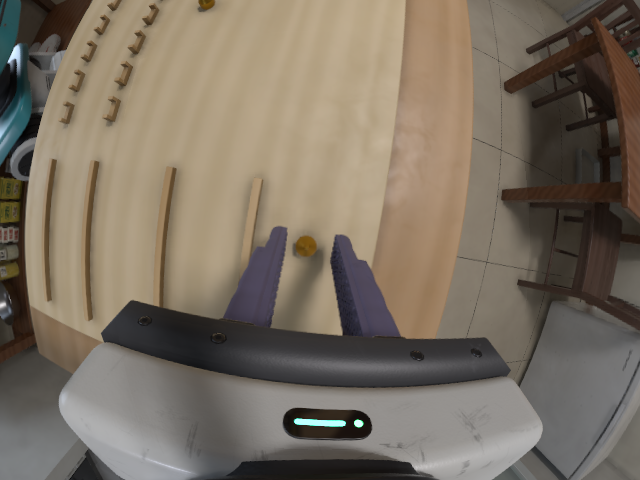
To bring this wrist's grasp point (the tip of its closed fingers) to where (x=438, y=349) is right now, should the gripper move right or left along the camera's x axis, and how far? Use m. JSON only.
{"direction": "right", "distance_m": 0.047}

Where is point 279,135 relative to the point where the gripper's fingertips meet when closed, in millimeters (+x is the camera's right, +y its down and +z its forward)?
(-30, -102, 27)

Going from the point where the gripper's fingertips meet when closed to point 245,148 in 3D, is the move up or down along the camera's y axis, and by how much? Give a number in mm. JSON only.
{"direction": "up", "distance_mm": 90}

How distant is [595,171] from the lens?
1.194 metres

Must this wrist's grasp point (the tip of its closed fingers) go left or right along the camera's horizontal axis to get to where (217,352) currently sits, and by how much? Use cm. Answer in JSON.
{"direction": "left", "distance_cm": 1.9}

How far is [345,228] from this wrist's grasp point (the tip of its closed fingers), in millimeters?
54

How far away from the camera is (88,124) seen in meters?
0.213

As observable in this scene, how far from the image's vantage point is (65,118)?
0.200m

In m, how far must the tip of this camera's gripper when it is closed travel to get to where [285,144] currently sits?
0.100

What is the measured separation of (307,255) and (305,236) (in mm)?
17

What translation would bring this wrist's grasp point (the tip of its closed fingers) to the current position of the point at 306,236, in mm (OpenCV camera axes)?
(-4, -7, 25)

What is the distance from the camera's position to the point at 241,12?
0.215 meters

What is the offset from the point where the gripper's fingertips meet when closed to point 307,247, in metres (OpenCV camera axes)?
(-0.002, 0.002, 0.014)

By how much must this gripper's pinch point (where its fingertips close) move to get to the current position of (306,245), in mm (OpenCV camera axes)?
(-3, 1, 16)

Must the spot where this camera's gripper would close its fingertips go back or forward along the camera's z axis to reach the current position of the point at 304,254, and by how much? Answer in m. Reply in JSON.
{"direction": "forward", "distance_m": 0.022}

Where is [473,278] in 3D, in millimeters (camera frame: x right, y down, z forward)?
(772, 194, 1182)

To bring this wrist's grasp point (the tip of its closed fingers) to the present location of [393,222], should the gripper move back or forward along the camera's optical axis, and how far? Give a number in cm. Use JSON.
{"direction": "forward", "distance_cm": 5.4}

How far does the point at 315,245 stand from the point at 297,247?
0.016 meters

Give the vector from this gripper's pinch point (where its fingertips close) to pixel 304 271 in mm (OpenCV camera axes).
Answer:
(-6, 26, 42)

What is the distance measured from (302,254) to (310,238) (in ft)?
0.051
